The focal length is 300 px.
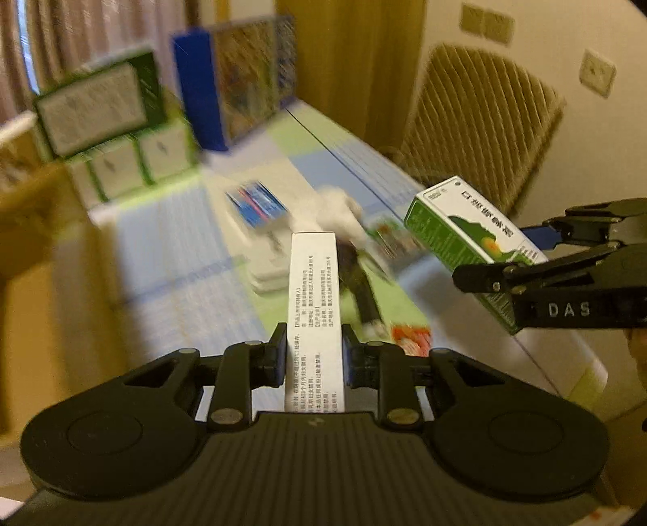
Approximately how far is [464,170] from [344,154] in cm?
46.6

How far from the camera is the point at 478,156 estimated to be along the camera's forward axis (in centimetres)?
70.6

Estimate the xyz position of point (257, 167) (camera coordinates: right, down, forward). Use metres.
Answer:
(-0.093, -0.142, 0.466)

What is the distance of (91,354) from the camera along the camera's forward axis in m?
0.165

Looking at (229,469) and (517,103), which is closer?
(229,469)

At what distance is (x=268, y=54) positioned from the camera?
18.92 inches

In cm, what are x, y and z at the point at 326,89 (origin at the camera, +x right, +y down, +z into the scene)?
(2.9, -45.0, 72.6)

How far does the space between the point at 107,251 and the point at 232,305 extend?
21.0cm

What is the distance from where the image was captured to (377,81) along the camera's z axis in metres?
0.793

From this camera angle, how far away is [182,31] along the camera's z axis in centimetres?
97.7

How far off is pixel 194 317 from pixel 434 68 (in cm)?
87.2

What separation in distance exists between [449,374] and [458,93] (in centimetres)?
85.8

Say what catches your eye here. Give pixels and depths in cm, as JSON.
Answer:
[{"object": "bench", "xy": [181, 259], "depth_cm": 33.5}, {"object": "long white box", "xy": [312, 308], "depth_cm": 14.1}, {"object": "green-and-white spray box", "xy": [465, 238], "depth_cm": 17.1}]

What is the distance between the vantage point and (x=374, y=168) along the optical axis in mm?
473

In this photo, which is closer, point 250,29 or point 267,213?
point 267,213

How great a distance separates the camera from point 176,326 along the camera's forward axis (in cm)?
27.7

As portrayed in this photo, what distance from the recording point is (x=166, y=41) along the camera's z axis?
3.223 feet

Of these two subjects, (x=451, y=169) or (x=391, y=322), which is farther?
(x=451, y=169)
